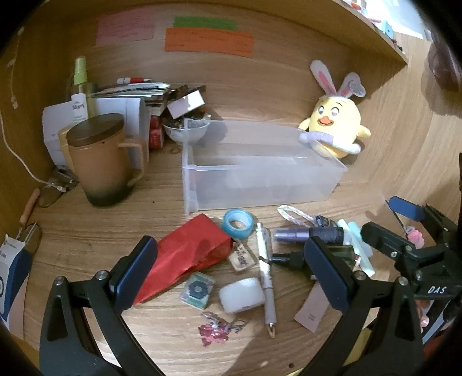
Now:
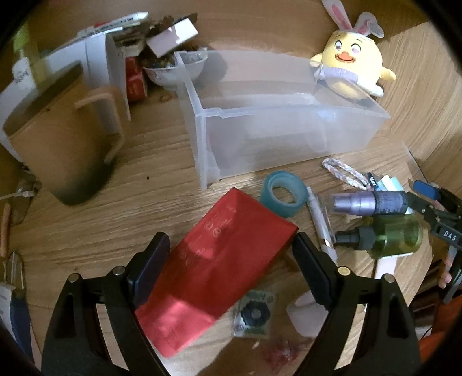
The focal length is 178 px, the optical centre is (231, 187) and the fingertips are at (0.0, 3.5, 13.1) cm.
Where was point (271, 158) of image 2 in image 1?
[239, 201]
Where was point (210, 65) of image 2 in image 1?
[212, 129]
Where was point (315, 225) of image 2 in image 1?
[258, 247]
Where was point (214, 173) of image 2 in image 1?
[194, 205]
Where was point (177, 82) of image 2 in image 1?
[183, 141]
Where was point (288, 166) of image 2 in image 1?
[251, 208]
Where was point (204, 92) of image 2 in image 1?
[203, 150]
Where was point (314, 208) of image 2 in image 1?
[258, 236]
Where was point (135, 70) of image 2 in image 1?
[156, 126]
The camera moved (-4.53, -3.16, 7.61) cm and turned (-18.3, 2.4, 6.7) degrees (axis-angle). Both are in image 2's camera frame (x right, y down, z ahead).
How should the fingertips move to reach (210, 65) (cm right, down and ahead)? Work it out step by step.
In image 1: (212, 129)
Lens distortion: too large to triangulate
Depth ~ 19.8 cm
Right of the camera ~ -2.8 cm
Down from the camera ~ -16.4 cm
Offset = (right, down, depth) - fingertips = (-2.8, -16.4, 19.8) - (0.0, 3.5, 13.1) = (-2.8, -19.9, 6.7) cm
Is that point where the fingertips would close? no
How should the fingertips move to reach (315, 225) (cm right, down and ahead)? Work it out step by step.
In image 1: (258, 247)
Lens distortion: too large to triangulate
Depth ~ 14.0 cm
Right of the camera ~ 7.4 cm
Down from the camera ~ 3.4 cm
Offset = (right, down, depth) - fingertips = (7.4, 3.4, 14.0) - (0.0, 3.5, 13.1) = (7.4, -0.1, 0.9) cm
Is that point where the fingertips would close? no
